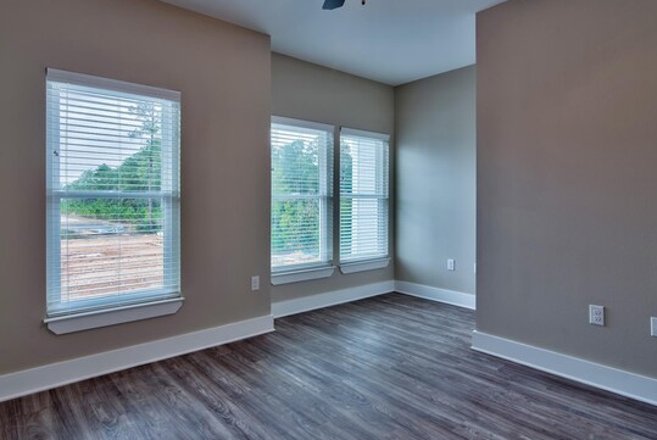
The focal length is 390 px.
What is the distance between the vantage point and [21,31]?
2.31 m

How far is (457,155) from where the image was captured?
4484mm

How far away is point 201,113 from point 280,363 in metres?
2.06

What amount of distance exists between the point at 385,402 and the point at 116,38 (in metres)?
3.05

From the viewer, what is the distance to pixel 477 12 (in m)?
3.10

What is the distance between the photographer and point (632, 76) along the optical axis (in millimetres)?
2441

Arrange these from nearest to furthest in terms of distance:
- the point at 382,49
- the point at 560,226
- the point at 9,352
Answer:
the point at 9,352 < the point at 560,226 < the point at 382,49

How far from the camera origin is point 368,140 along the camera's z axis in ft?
16.0

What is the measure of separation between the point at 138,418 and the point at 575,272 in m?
2.89

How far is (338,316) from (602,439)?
239 cm

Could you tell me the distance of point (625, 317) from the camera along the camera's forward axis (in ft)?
8.26

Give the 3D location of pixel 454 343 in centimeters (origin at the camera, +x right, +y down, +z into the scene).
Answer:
(105, 103, 335)

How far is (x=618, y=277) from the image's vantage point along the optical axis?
254 centimetres

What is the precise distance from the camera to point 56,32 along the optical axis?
243 cm

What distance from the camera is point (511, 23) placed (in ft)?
9.68

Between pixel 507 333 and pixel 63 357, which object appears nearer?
pixel 63 357

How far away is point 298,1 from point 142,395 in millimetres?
2930

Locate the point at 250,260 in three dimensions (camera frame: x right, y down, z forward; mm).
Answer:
(-708, 360, 3478)

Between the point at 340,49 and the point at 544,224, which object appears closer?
the point at 544,224

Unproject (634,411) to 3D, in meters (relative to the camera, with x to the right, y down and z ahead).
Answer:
(1.74, 1.09, 2.33)

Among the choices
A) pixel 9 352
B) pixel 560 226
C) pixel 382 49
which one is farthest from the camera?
pixel 382 49

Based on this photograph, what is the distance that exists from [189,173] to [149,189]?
13.2 inches
